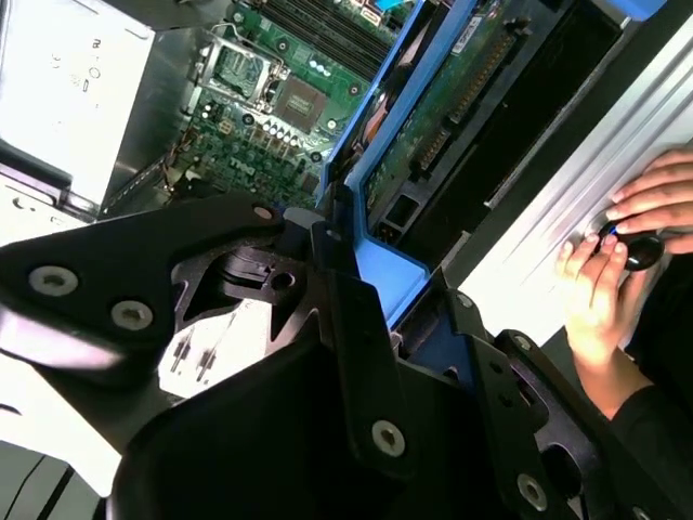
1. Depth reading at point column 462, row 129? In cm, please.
12.0 cm
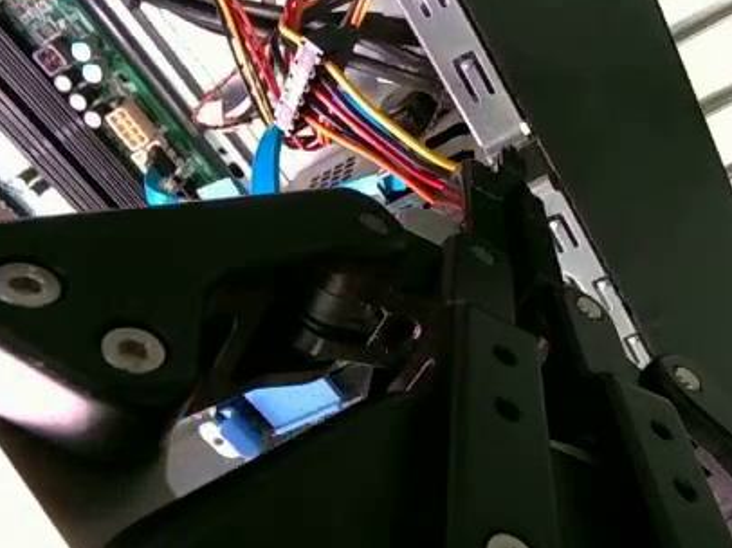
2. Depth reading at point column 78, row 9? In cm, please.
31.1 cm
